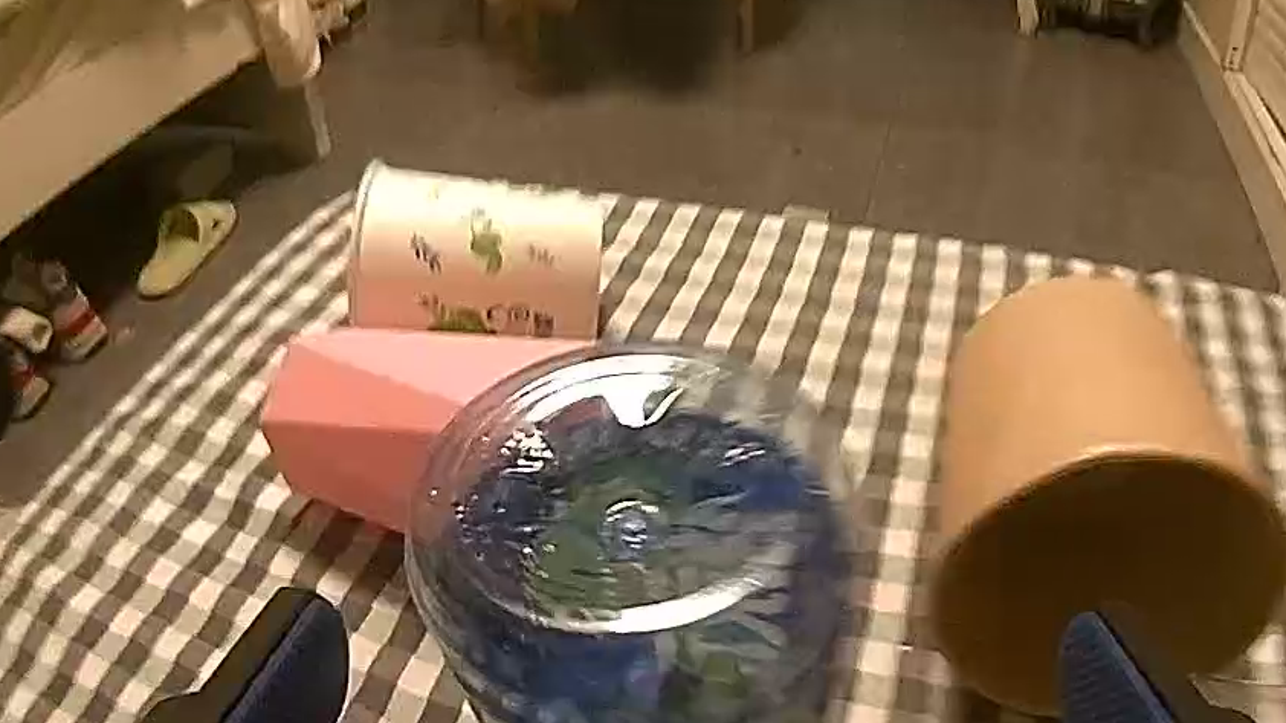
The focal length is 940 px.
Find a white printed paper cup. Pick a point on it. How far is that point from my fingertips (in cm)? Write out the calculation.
Where the fingertips would meet: pixel (716, 600), depth ≈ 12.9 cm
White printed paper cup: pixel (457, 256), depth ≈ 29.1 cm
Forward = object depth - fingertip depth = 29.1 - 12.9 = 16.2 cm
Right of the fingertips ≈ -8.1 cm
Down from the fingertips ≈ -6.3 cm
Distance = √(forward² + right² + down²) = √(16.2² + (-8.1)² + (-6.3)²) = 19.2 cm
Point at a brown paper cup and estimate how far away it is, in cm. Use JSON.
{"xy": [1033, 531], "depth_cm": 22.7}
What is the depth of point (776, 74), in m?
1.893
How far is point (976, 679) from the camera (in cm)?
21.1
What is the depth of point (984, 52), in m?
2.008
